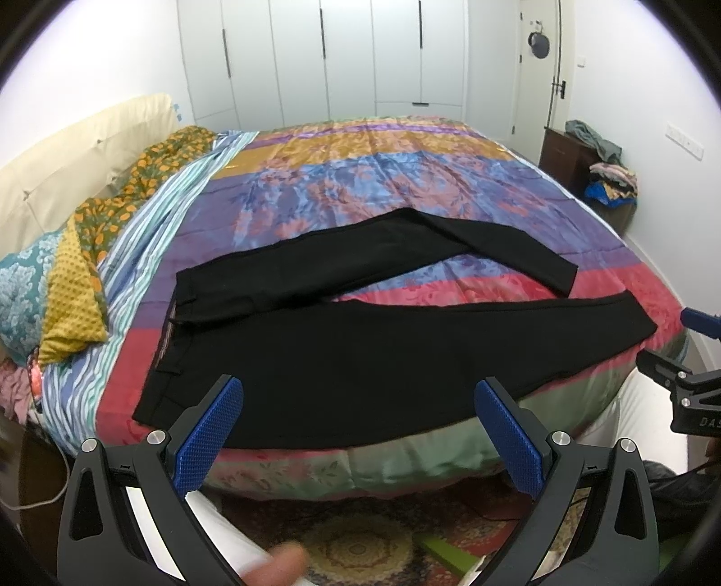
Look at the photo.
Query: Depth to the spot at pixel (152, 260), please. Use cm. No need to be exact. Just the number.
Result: 56
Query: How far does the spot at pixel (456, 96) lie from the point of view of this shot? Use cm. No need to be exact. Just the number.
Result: 192
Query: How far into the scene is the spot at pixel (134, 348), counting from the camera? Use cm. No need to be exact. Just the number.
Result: 38
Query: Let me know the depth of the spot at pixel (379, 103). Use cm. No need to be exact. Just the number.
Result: 199
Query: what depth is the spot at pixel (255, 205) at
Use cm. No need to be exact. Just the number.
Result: 73
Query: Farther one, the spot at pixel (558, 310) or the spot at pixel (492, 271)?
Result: spot at pixel (492, 271)
